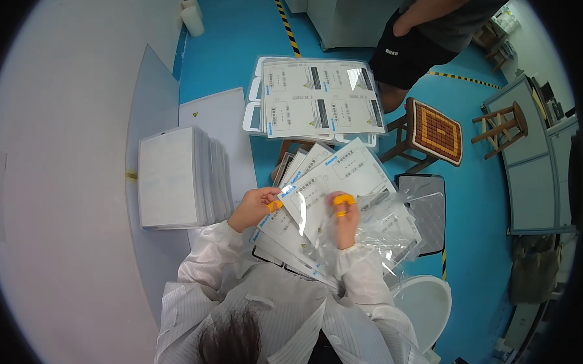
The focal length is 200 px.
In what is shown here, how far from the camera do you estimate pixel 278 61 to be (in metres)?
0.593

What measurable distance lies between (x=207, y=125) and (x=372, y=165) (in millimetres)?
1092

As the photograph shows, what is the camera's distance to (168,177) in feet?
2.259

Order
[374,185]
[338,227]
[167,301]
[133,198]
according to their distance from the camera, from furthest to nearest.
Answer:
[133,198]
[374,185]
[338,227]
[167,301]

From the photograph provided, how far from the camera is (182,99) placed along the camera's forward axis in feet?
4.218

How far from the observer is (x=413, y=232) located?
481 mm

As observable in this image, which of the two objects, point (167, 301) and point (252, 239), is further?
point (252, 239)

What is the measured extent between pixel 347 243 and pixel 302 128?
1.091 feet

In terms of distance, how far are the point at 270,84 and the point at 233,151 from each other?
2.260 feet

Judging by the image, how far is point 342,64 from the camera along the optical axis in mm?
596

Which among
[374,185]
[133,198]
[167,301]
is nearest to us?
[167,301]

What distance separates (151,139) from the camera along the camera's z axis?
27.45 inches

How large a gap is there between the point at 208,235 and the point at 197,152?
468 mm

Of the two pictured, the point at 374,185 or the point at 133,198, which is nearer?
the point at 374,185

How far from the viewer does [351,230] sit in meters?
0.406

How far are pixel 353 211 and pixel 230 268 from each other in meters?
0.344

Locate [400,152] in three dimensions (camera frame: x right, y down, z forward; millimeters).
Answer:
(584, -155, 933)

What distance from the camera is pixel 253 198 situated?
16.60 inches

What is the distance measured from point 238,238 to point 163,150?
57.8cm

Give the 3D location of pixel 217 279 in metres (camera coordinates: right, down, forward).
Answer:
(-0.157, 0.211, 0.368)

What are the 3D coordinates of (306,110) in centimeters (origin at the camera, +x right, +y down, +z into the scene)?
(4.6, -21.3, 56.1)

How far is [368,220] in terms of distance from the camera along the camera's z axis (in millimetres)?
479
